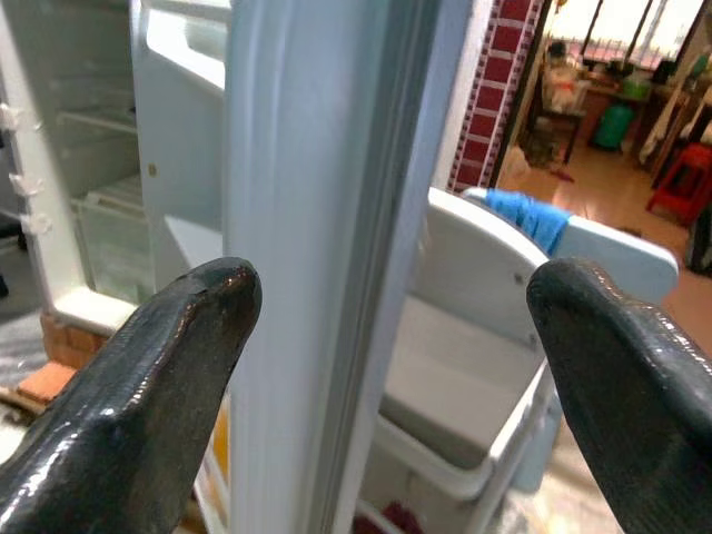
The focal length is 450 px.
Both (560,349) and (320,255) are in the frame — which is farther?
(320,255)

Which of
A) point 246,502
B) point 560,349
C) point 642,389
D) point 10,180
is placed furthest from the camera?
point 10,180

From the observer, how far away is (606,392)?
73mm

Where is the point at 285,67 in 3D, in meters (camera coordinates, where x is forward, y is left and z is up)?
(0.217, 0.034, 0.094)

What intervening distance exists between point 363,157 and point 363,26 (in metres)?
0.06

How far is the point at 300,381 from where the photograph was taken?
328 millimetres

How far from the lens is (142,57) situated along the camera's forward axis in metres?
0.49

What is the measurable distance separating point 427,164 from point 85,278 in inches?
38.77

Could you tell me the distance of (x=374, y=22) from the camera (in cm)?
21.1

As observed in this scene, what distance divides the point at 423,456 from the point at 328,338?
1.197 feet

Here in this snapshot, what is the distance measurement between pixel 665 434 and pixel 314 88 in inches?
8.28

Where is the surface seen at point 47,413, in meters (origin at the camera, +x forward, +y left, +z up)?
(0.057, 0.040, -0.020)

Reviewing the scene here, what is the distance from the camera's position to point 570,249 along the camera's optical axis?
71.9 cm

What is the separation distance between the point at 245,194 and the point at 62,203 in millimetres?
845

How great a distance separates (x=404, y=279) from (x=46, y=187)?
87.0 cm

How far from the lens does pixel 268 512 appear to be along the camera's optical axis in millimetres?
397

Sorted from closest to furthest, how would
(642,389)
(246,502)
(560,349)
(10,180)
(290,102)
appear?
1. (642,389)
2. (560,349)
3. (290,102)
4. (246,502)
5. (10,180)

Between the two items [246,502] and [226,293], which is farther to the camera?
[246,502]

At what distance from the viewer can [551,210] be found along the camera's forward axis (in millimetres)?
722

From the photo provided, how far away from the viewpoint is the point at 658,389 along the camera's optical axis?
6.1cm

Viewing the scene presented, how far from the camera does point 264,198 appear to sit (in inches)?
9.79

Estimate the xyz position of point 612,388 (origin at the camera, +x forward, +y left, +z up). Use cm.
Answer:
(7.1, -4.1, -2.1)

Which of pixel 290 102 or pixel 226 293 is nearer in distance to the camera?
pixel 226 293
